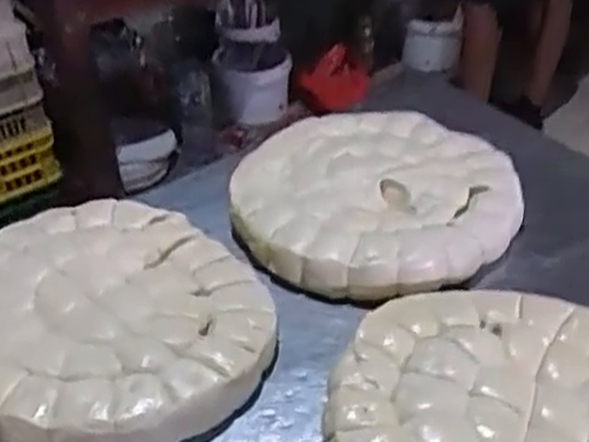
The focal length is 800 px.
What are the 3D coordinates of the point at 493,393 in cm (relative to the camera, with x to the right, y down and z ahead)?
(17.0, 14.7, 67.6)

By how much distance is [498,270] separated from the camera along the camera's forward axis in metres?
0.85

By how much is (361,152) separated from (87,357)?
410 millimetres

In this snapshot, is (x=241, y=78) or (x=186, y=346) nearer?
(x=186, y=346)

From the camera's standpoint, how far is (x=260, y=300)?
0.79 meters

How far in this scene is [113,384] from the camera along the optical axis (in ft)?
2.27

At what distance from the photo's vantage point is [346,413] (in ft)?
2.19

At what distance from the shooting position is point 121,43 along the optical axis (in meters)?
2.44

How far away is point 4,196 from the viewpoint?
6.738 feet

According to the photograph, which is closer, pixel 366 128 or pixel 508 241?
pixel 508 241

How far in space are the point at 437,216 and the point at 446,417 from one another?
26.8cm

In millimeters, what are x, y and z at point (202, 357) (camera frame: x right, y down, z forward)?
(-81, 121, 718)

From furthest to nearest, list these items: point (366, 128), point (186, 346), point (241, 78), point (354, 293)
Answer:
point (241, 78) > point (366, 128) > point (354, 293) > point (186, 346)

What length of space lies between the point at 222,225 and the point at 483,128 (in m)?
0.44

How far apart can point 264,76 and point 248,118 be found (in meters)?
0.14

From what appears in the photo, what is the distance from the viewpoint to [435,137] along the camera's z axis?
1022mm

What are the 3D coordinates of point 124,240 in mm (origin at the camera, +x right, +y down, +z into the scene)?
(-179, 20, 860)

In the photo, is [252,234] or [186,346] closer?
[186,346]

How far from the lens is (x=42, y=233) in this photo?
0.87 metres

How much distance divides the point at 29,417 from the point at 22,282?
0.18 m

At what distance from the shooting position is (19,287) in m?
0.81

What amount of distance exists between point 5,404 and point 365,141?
50.4 cm

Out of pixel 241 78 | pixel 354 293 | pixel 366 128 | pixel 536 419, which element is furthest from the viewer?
pixel 241 78
